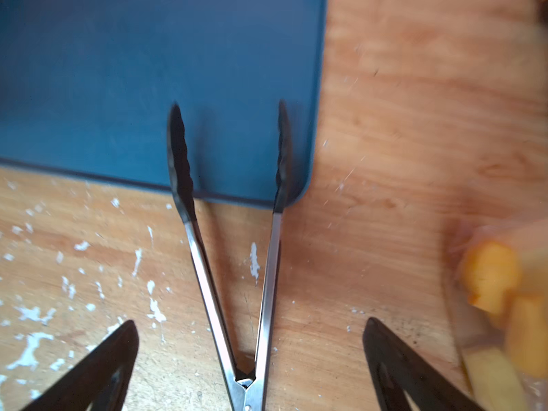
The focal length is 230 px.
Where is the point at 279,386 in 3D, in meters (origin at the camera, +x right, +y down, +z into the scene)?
(0.003, 0.098, 0.137)

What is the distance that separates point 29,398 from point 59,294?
0.185 ft

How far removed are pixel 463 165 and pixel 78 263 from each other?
0.236m

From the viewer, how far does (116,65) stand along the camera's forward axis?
0.499 feet

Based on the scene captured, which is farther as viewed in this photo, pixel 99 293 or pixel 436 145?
pixel 436 145

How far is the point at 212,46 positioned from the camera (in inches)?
6.35

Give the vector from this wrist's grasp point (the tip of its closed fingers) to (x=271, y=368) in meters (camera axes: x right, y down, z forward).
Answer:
(0.006, 0.040, 0.041)

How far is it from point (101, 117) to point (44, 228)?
0.245 ft

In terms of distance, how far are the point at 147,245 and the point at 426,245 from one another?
0.539 ft

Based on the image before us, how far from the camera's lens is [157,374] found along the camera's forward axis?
135mm

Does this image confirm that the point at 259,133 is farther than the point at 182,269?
Yes

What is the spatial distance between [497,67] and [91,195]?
0.839 ft

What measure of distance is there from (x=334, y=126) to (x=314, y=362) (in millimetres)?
132

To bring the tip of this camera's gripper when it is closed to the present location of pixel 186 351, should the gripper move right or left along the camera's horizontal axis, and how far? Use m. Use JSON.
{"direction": "left", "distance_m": 0.044}

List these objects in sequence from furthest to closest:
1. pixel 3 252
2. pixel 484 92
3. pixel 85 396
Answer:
pixel 484 92
pixel 3 252
pixel 85 396

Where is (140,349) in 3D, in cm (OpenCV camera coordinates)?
(-8.1, 8.1, 13.2)

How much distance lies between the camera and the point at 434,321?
0.461 ft

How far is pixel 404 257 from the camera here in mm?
145

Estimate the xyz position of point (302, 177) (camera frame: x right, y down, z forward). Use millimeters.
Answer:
(17, -17, 148)

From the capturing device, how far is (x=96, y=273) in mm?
128

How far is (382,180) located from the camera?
14.7cm

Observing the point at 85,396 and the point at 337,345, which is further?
the point at 337,345

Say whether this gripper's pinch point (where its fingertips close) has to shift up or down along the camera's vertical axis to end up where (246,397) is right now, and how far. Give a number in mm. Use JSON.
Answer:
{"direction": "down", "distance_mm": 52}

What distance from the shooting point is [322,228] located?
142 millimetres

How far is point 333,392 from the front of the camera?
0.138 metres

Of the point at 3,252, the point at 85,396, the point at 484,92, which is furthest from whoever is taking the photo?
the point at 484,92

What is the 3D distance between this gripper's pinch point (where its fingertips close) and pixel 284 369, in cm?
5.9
